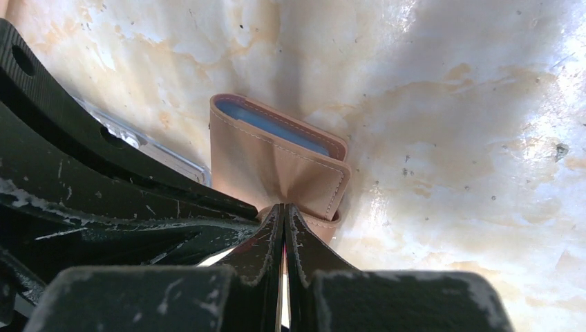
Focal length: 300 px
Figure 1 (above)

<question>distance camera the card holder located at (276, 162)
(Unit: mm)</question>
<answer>134 mm</answer>
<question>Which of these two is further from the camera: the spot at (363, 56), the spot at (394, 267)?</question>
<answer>the spot at (394, 267)</answer>
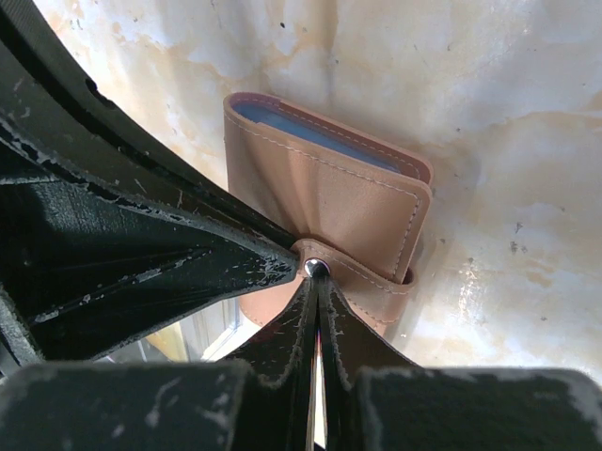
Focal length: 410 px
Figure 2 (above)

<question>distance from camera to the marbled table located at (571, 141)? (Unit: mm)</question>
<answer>92 mm</answer>
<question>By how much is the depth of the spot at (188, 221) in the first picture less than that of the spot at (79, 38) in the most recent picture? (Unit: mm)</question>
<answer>92 mm</answer>
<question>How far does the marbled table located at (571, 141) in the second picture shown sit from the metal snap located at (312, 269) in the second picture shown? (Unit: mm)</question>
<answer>88 mm</answer>
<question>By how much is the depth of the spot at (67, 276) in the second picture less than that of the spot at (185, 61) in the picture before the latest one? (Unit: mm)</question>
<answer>54 mm</answer>
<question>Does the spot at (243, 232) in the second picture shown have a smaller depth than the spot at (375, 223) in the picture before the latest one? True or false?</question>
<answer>true</answer>
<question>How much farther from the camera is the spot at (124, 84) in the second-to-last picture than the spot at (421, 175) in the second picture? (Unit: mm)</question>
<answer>85 mm</answer>
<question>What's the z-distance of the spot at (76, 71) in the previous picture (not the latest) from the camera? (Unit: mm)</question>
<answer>227 mm</answer>
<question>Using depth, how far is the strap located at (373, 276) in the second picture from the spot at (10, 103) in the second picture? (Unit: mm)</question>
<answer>102 mm</answer>
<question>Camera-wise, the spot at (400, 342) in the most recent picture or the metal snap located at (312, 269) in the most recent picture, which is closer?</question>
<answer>the metal snap located at (312, 269) in the most recent picture</answer>
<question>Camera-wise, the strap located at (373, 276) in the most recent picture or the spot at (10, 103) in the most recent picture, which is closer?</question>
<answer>the spot at (10, 103) in the most recent picture</answer>
